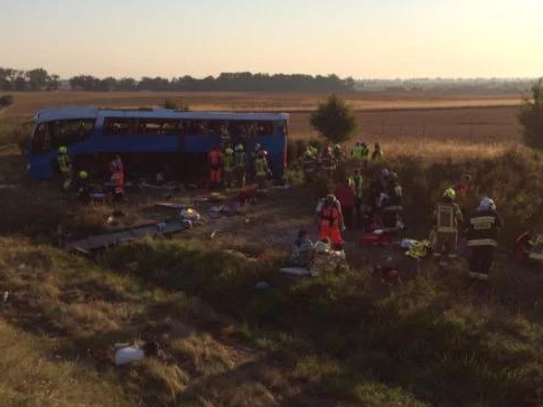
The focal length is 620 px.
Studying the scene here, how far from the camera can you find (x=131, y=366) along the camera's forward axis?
842cm

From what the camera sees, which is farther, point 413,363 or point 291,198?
point 291,198

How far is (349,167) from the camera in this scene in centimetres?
2131

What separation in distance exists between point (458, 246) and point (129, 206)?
30.7 ft

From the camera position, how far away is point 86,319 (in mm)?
9985

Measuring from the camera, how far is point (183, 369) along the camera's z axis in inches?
338

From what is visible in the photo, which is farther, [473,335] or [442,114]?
[442,114]

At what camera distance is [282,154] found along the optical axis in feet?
76.5

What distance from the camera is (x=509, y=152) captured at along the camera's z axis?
20933mm

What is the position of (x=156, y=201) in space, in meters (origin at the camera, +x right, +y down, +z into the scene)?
(-3.43, -0.05, 18.81)

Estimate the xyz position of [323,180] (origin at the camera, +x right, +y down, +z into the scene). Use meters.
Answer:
(1.62, -0.72, 19.65)

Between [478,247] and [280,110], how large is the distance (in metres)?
62.5

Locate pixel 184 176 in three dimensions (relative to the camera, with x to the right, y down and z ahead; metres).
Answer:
(-3.11, -0.98, 22.50)

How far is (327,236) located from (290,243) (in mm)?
2438

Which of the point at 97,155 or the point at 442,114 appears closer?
the point at 97,155

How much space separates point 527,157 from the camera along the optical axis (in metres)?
20.2

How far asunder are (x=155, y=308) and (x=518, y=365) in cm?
598

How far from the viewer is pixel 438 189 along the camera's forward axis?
1745cm

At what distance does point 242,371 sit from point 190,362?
0.75m

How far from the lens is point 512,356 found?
869cm

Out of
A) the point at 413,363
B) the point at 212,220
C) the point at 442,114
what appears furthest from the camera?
the point at 442,114

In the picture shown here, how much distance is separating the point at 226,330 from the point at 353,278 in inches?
101

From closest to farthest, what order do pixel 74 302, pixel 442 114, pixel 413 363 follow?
pixel 413 363
pixel 74 302
pixel 442 114
